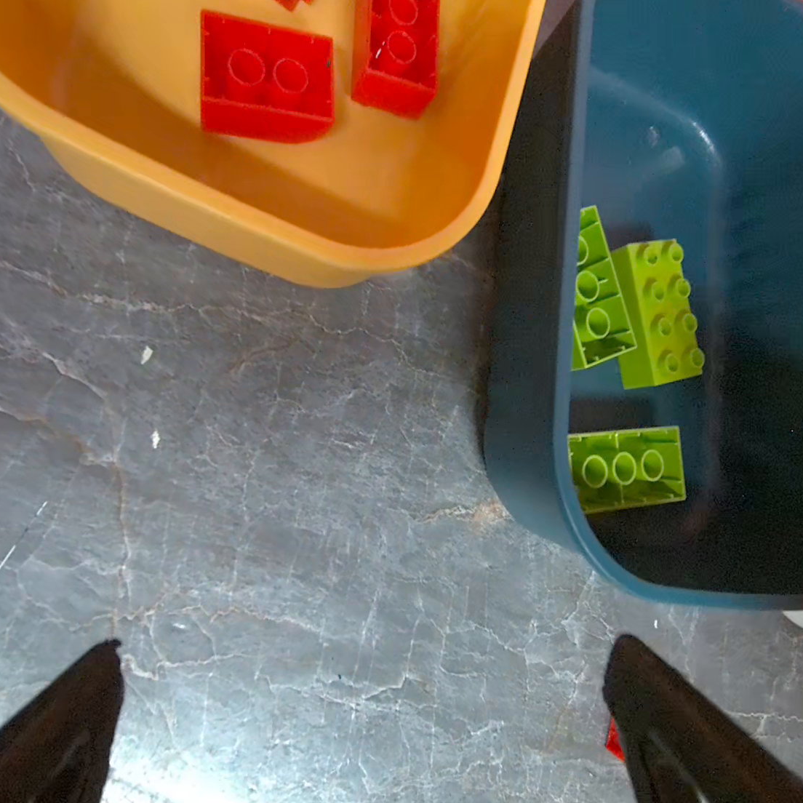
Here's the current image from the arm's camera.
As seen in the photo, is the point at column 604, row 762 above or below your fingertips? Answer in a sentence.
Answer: The point at column 604, row 762 appears below the fingertips in the photo.
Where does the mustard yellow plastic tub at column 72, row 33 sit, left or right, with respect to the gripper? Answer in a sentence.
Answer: From the hand's current position, the mustard yellow plastic tub at column 72, row 33 is to the left.
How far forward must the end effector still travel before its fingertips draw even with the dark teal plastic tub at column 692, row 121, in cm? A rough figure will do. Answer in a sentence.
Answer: Along where the gripper points, the separation between its tips and the dark teal plastic tub at column 692, row 121 is 24 cm.
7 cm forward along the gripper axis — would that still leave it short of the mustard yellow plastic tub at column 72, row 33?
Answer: Yes.
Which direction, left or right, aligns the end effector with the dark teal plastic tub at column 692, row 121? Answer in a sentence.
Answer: To center on the dark teal plastic tub at column 692, row 121, the arm must translate right.
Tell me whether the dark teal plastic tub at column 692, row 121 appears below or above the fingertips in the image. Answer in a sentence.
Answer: In the image, the dark teal plastic tub at column 692, row 121 is above the fingertips.
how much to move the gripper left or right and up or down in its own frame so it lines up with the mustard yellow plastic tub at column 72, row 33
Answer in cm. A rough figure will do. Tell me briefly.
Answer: Move 10 cm left and 11 cm up.
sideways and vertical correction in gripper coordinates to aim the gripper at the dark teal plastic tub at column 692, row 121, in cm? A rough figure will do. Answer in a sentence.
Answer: It's 19 cm right and 9 cm up in the gripper's frame.
